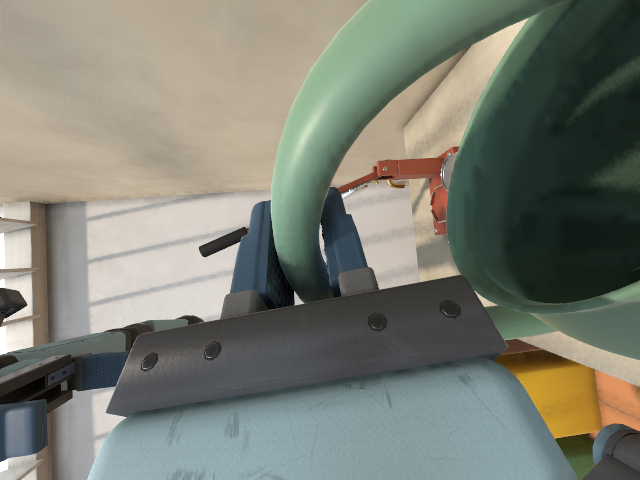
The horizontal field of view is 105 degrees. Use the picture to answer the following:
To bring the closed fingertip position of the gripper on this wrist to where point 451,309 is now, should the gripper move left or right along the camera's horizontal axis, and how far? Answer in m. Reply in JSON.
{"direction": "right", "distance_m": 0.040}

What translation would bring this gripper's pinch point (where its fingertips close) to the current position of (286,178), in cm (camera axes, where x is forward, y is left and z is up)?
(-6.3, 0.1, 0.8)

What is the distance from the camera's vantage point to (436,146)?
596mm

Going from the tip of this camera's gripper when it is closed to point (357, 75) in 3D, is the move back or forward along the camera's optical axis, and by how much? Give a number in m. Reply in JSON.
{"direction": "back", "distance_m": 0.080}

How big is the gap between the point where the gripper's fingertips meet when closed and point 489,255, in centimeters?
12.1

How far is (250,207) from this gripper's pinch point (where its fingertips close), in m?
1.26

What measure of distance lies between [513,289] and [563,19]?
13.1cm

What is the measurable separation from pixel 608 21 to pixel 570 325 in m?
0.14

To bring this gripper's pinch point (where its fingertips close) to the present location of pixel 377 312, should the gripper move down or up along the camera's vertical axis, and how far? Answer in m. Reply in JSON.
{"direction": "down", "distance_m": 0.028}

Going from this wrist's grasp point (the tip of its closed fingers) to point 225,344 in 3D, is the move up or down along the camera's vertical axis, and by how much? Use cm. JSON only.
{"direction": "down", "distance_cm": 3.7}

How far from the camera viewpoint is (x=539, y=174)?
0.17 m

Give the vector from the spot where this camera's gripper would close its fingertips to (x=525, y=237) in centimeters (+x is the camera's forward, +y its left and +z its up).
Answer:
(5.1, -16.1, -0.7)

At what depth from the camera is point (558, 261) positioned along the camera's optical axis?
0.18 m

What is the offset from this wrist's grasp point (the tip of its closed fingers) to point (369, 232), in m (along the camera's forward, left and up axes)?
(1.234, -0.283, 0.032)

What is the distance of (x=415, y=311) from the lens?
0.06 meters

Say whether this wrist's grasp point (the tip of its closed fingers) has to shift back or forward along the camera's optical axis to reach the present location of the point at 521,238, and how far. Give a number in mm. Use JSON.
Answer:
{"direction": "forward", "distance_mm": 51}

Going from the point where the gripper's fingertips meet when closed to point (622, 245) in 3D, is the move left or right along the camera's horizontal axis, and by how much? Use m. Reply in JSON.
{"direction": "right", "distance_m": 0.243}

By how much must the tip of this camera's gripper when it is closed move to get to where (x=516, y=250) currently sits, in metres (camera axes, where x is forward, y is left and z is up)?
(0.049, -0.153, -0.017)

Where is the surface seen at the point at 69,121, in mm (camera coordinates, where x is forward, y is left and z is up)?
(592, 603, 285)

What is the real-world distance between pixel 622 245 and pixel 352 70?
0.886 ft
